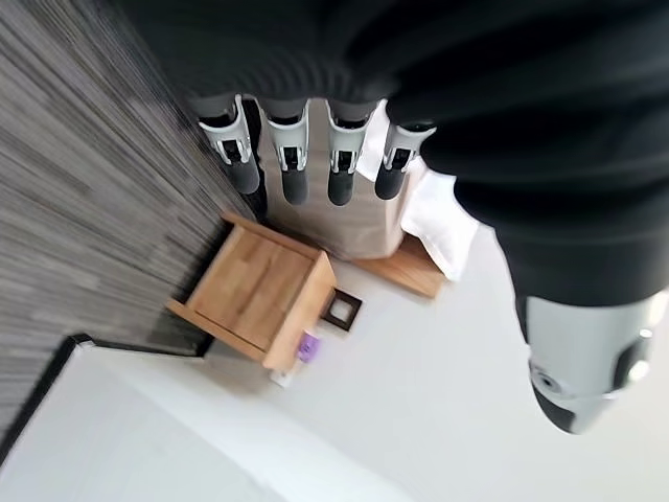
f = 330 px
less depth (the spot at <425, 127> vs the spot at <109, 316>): the spot at <425, 127>
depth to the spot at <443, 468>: 104.3 cm
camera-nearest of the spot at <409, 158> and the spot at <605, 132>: the spot at <605, 132>
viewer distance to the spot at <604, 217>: 6.5 cm
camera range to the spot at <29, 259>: 66.3 cm
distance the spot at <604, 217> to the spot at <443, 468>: 120.1 cm
